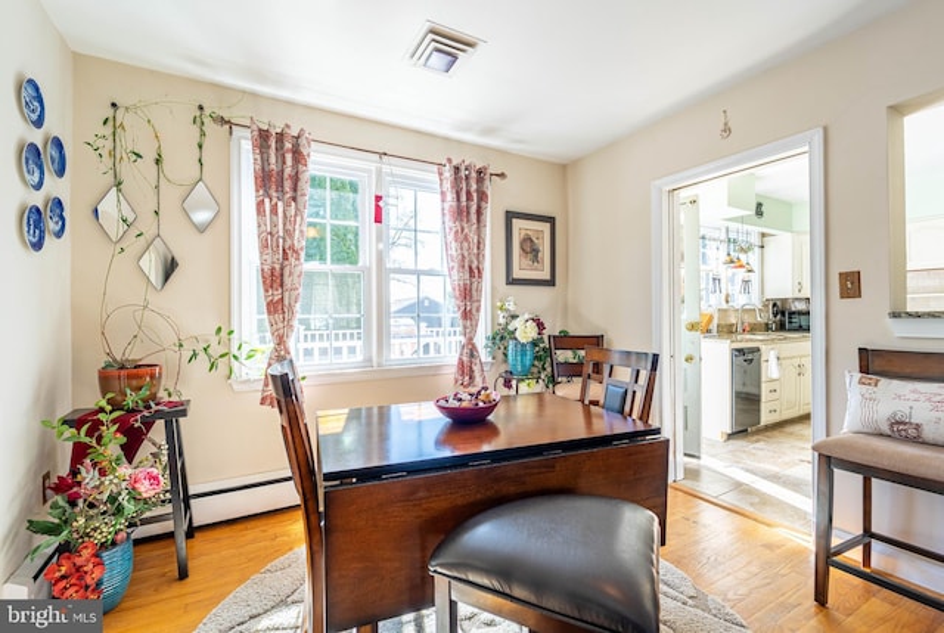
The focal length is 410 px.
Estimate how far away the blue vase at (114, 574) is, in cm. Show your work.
Edges: (130, 534), (104, 613)
Physical span ≈ 33.6 cm
Apparent span = √((130 - 104)² + (613 - 534)²) = 83 px
Distance = focal length × physical span / apparent span = 410 × 33.6 / 83 = 166.0 cm
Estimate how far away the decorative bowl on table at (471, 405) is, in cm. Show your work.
Edges: (435, 406), (500, 397)
Physical span ≈ 25.2 cm
Apparent span = √((500 - 435)² + (406 - 397)²) = 66 px
Distance = focal length × physical span / apparent span = 410 × 25.2 / 66 = 156.5 cm
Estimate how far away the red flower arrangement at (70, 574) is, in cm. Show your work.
Edges: (44, 572), (104, 572)
Physical span ≈ 22.3 cm
Apparent span = 104 - 44 = 60 px
Distance = focal length × physical span / apparent span = 410 × 22.3 / 60 = 152.4 cm
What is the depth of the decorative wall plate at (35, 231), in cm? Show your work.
Edges: (33, 204), (35, 252)
Physical span ≈ 19.4 cm
Apparent span = √((35 - 33)² + (252 - 204)²) = 48 px
Distance = focal length × physical span / apparent span = 410 × 19.4 / 48 = 165.7 cm
